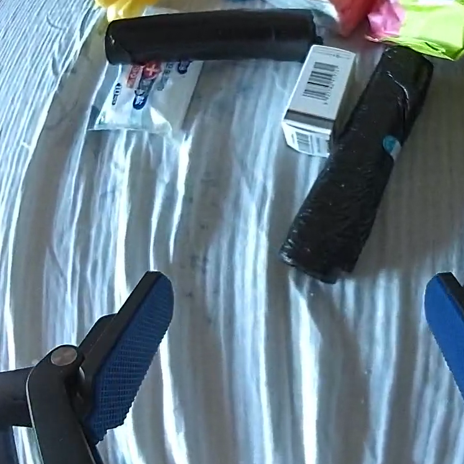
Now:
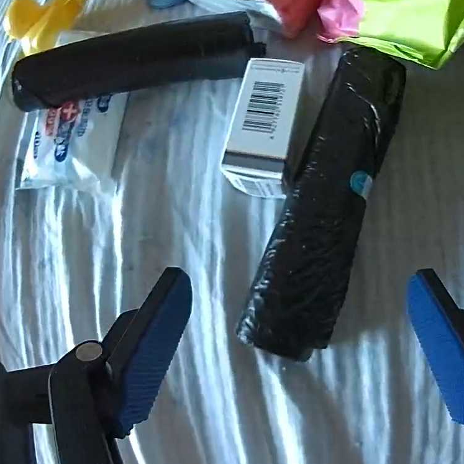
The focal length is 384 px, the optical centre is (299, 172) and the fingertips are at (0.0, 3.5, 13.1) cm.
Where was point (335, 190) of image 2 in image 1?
[371, 146]
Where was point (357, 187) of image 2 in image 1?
[388, 147]
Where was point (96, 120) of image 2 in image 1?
[175, 79]
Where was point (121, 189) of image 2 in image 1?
[190, 137]
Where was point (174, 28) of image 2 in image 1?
[250, 14]
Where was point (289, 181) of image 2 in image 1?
[335, 138]
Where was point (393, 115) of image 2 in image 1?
[420, 98]
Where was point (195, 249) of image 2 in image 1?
[249, 190]
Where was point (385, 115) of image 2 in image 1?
[414, 97]
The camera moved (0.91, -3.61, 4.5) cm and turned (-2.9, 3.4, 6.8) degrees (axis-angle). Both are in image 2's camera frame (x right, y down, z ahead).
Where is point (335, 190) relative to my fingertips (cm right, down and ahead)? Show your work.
Match in image 1: (371, 146)
Lens distortion: small
Corrected for the turn = (371, 146) rotated by (2.9, -3.4, -6.8) degrees = (343, 120)
Shift in y = 120 - 190 = -70 px
Pixels from centre = 120 - 172 = -52 px
Depth = (focal length · move down - pixels from centre · move ahead) / shift = (384 · (-3.61) - (-52) · 4.5) / (-70) = (-1386.24 - (-234)) / (-70) = -1152.24 / (-70) = 16.5 cm
Right of the camera = (x - centre x) · depth / focal length = (335 - 299) · 16.5 / 384 = 1.5 cm
Down from the camera = (y - centre y) · depth / focal length = (190 - 172) · 16.5 / 384 = 0.8 cm
From the fingertips = (right, down, depth) - fingertips = (1.5, 0.8, 16.5) - (0.0, 3.5, 13.1) = (1.5, -2.7, 3.4) cm
Would the fingertips close on that exact spot? no
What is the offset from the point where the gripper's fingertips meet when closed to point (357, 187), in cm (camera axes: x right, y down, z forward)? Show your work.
Match in image 1: (388, 147)
Lens distortion: small
Corrected for the turn = (388, 147) rotated by (2.9, -3.4, -6.8) degrees = (360, 119)
Shift in y = 119 - 187 = -68 px
Pixels from centre = 119 - 172 = -53 px
Depth = (focal length · move down - pixels from centre · move ahead) / shift = (384 · (-3.61) - (-53) · 4.5) / (-68) = (-1386.24 - (-238.5)) / (-68) = -1147.74 / (-68) = 16.9 cm
Right of the camera = (x - centre x) · depth / focal length = (357 - 299) · 16.9 / 384 = 2.6 cm
Down from the camera = (y - centre y) · depth / focal length = (187 - 172) · 16.9 / 384 = 0.7 cm
From the fingertips = (right, down, depth) - fingertips = (2.6, 0.7, 16.9) - (0.0, 3.5, 13.1) = (2.6, -2.8, 3.8) cm
Would the fingertips close on that exact spot? no
